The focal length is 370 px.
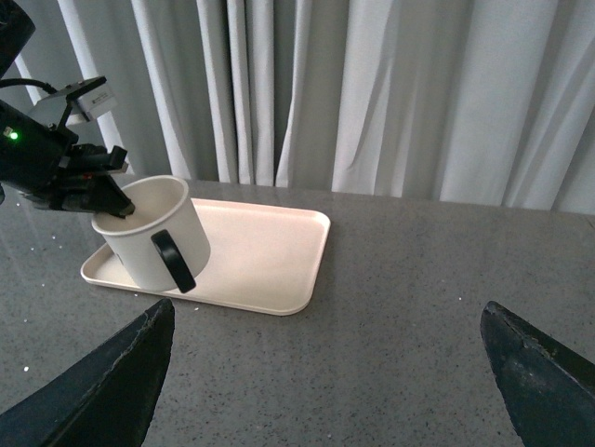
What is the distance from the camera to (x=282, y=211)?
60.7 cm

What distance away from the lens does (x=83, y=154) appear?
331mm

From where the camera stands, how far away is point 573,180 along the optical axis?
584 mm

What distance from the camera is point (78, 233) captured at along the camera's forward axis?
568 mm

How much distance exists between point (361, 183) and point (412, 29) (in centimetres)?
25.4

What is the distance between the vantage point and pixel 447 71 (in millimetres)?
547

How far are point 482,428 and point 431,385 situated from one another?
52 mm

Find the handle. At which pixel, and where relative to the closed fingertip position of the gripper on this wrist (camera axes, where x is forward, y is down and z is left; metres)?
[175, 261], offset (0.241, 0.008, 0.121)

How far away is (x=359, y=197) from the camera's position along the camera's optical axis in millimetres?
661

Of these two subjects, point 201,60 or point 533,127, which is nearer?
point 533,127

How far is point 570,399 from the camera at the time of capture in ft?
0.23

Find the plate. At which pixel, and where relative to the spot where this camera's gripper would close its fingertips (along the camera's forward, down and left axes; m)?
[270, 264], offset (0.398, 0.027, 0.045)

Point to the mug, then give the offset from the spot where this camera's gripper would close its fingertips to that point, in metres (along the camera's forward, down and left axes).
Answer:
(154, 233), offset (0.239, -0.017, 0.139)

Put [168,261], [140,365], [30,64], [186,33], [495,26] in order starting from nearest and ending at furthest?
[140,365]
[168,261]
[495,26]
[186,33]
[30,64]

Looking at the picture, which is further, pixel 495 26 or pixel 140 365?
pixel 495 26

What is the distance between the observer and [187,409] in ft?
1.08

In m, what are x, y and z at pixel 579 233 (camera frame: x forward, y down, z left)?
(0.562, 0.008, -0.432)

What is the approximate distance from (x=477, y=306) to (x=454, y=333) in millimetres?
58

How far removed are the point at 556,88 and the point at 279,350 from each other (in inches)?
19.76

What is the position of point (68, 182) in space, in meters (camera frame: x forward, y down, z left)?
(0.328, -0.040, 0.205)
